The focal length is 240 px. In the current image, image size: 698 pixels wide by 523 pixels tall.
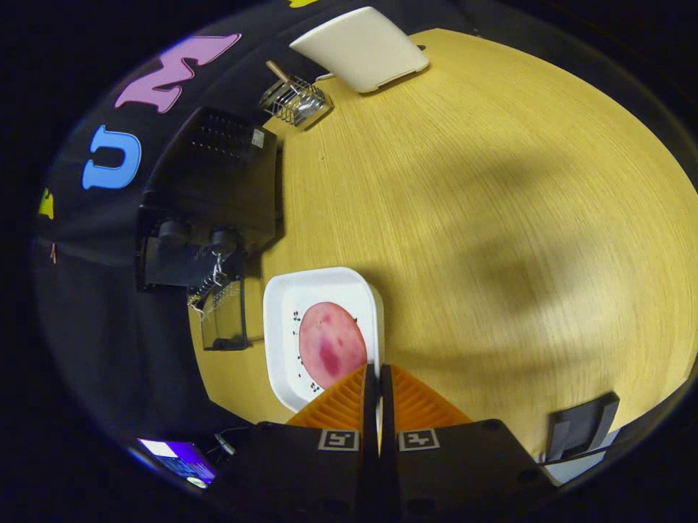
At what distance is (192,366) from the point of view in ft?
2.28

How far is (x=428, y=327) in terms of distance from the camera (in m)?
0.17

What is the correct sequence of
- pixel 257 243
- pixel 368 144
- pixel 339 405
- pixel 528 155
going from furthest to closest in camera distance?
pixel 257 243, pixel 368 144, pixel 528 155, pixel 339 405

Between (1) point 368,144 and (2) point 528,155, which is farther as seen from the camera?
(1) point 368,144

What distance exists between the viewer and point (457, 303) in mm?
159

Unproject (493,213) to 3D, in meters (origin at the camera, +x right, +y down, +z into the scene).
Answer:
(0.104, -0.042, 0.149)

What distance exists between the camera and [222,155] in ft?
0.85

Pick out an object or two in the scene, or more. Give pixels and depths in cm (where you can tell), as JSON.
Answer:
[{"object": "round yellow wood-grain counter", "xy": [493, 218], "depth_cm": 14.9}, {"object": "wooden-handled utensil", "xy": [295, 100], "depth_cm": 30.6}, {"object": "white rounded rectangular board", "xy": [362, 47]}]

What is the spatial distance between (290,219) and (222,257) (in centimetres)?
11.5

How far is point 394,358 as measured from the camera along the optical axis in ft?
0.61

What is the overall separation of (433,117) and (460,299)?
0.21 metres

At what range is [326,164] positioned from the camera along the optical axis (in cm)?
28.4

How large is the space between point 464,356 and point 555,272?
0.318 feet

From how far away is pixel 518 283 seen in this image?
131mm

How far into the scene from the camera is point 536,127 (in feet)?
0.40

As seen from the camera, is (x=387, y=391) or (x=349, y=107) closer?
(x=387, y=391)

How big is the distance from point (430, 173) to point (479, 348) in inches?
6.71

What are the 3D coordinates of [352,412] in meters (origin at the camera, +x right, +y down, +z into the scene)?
(-0.001, 0.076, 0.085)
